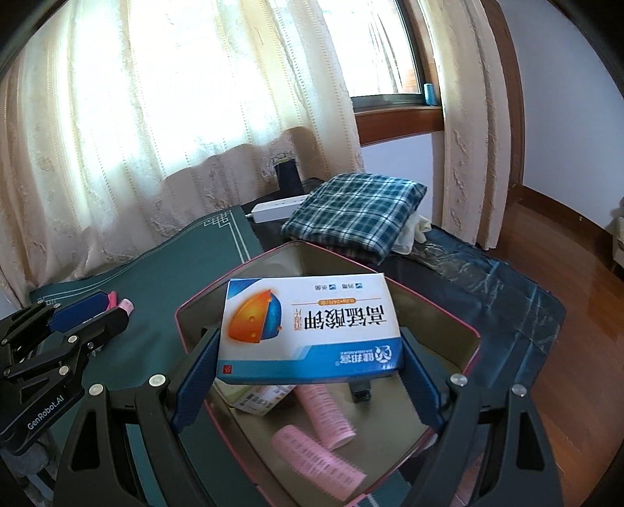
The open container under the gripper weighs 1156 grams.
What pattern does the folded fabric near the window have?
It has a plaid pattern of dark green or blue with white lines.

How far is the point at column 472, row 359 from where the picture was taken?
12.4 cm.

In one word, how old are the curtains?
Unknown

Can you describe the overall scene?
A gripper holds a small medicine box above an open container with pink rolls inside, on a table with a dark green cover. Behind it are folded cloth, a power strip and a window with pale curtains. A reddish-brown wooden floor and a white wall are on the right.

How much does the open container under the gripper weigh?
The open container weighs 1156 grams.

